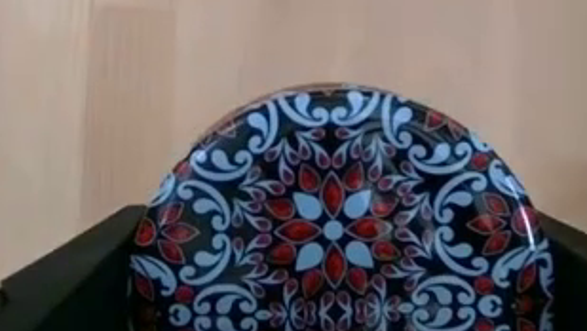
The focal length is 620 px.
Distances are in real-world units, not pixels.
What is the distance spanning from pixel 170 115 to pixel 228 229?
253 mm

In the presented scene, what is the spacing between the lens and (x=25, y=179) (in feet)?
1.06

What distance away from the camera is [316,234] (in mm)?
83

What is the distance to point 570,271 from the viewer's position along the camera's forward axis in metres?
0.09

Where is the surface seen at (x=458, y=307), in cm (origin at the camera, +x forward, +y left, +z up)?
(8.4, -2.2, -1.9)

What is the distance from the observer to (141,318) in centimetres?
8.6

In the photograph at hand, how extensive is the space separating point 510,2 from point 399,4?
61 mm

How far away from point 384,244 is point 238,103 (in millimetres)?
254

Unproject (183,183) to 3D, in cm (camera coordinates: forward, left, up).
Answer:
(8.4, 1.5, -0.2)

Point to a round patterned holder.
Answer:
[339, 276]

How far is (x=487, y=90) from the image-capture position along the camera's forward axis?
1.108 ft

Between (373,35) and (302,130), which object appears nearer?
(302,130)

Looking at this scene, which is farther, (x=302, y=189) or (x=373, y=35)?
(x=373, y=35)

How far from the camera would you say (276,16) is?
0.33m

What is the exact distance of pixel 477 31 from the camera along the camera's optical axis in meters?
0.34

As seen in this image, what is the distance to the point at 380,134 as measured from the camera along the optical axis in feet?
0.27

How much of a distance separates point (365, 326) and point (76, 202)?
27.1 cm
